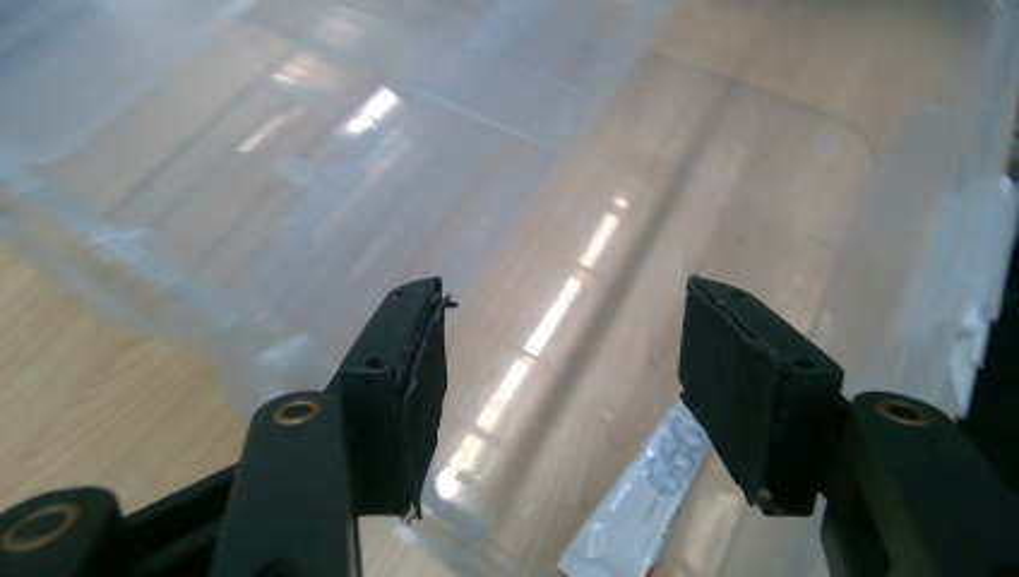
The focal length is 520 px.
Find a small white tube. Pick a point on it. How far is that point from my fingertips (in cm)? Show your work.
Where the fingertips would meet: pixel (556, 318), depth: about 11.2 cm
Small white tube: pixel (621, 542), depth: about 21.3 cm
Forward = object depth - fingertip depth = 21.3 - 11.2 = 10.1 cm
Right of the fingertips: about 3.6 cm
Down from the fingertips: about 9.8 cm
Total distance = sqrt(forward^2 + right^2 + down^2) = sqrt(10.1^2 + 3.6^2 + 9.8^2) = 14.5 cm
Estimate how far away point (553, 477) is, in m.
0.226
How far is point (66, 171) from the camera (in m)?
0.321
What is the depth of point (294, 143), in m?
0.325
